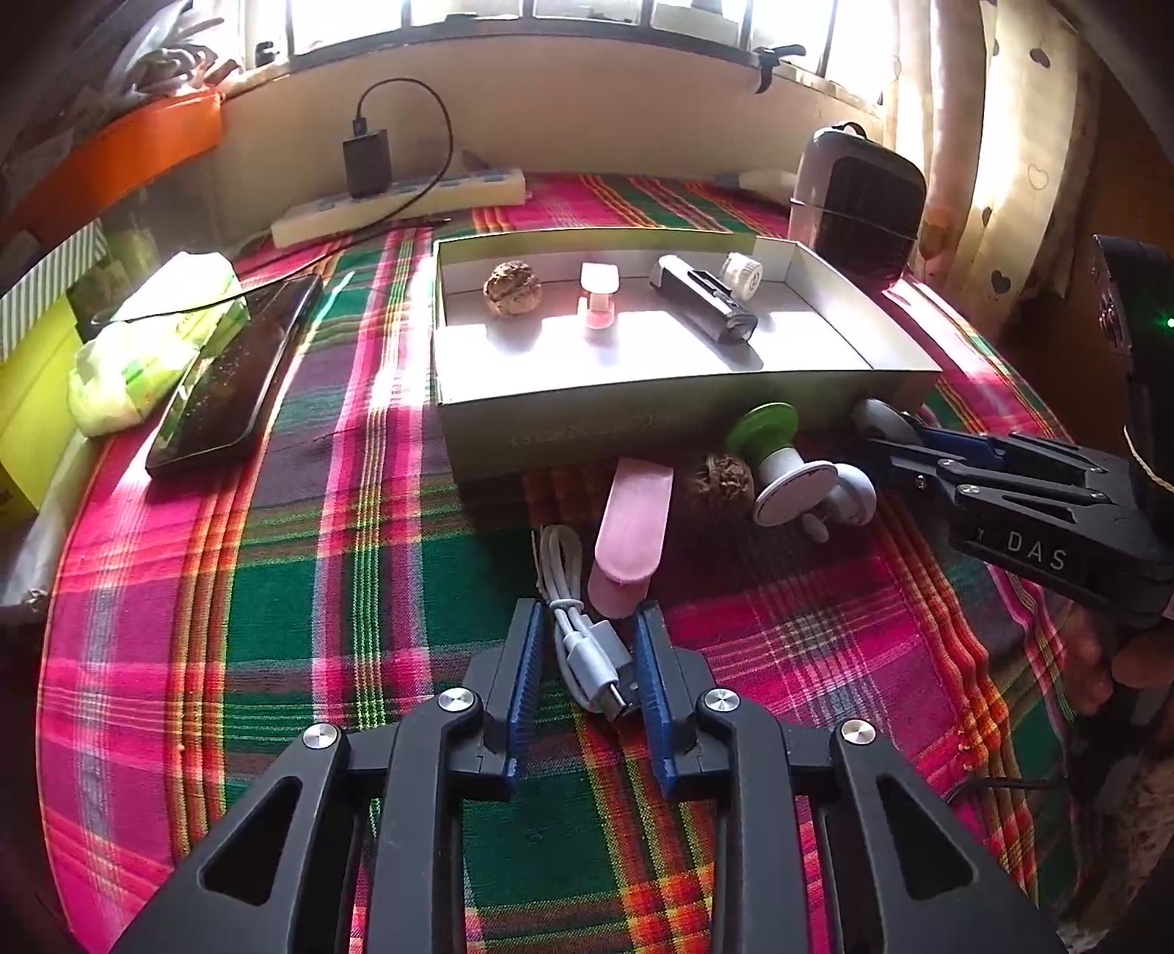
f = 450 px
Going left to right through the image, is the dark phone the first of the dark phone and the pink clip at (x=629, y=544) you would count? Answer: Yes.
To centre the dark phone in a zoomed-in view, which direction should the image itself be dragged, right or left? Answer: Right.
